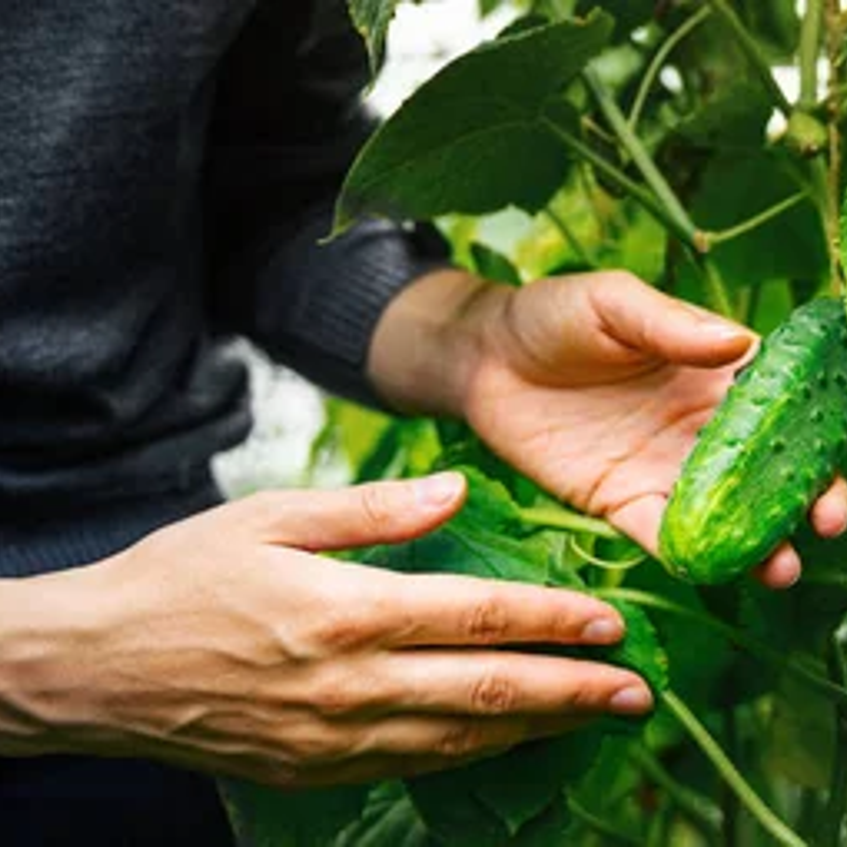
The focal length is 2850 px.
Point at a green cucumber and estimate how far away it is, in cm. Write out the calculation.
Location: (765, 450)
Endpoints: (689, 579), (842, 303)
Span in pixels = sqrt((842 - 689)**2 + (579 - 303)**2) = 316 px
Physical span ~ 9.3 cm
Distance = focal length * physical span / span in pixels = 2850 * 9.3 / 316 = 83.9 cm
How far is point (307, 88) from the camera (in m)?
1.22
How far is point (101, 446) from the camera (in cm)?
116.5
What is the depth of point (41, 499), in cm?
113.8
